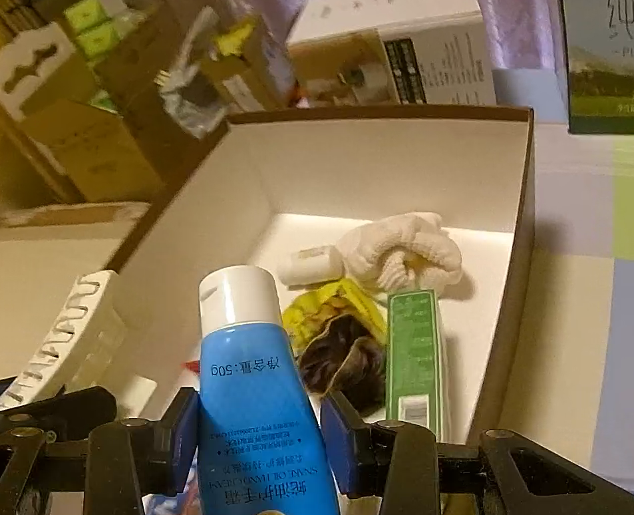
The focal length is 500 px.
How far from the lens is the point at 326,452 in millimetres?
118

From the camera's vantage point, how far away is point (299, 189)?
39.8cm

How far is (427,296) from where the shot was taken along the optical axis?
0.901 ft

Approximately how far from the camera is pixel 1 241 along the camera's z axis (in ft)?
3.892

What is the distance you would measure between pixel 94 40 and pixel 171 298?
103.7 cm

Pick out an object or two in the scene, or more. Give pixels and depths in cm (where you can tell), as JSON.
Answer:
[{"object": "dark crumpled wrapper", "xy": [346, 362], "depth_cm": 27.1}, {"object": "blue tube", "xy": [256, 408], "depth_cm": 12.4}, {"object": "green carton", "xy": [416, 355], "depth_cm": 25.7}, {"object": "yellow packet", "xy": [322, 309]}]

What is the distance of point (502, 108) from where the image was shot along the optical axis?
0.902 feet

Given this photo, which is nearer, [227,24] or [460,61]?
[460,61]

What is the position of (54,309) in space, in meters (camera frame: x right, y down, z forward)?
(-0.536, 0.103, 0.912)

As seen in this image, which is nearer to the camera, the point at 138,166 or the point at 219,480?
the point at 219,480

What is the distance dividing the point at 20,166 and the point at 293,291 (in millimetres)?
1106

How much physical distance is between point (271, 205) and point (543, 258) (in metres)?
0.226

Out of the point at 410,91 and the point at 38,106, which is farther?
the point at 38,106

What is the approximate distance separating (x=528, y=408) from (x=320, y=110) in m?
0.237

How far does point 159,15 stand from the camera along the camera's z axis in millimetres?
1036

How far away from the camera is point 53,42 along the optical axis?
110.7cm

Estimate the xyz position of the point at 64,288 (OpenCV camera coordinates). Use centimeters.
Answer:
(-52.6, 6.2, 94.4)

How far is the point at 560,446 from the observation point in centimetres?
24.2
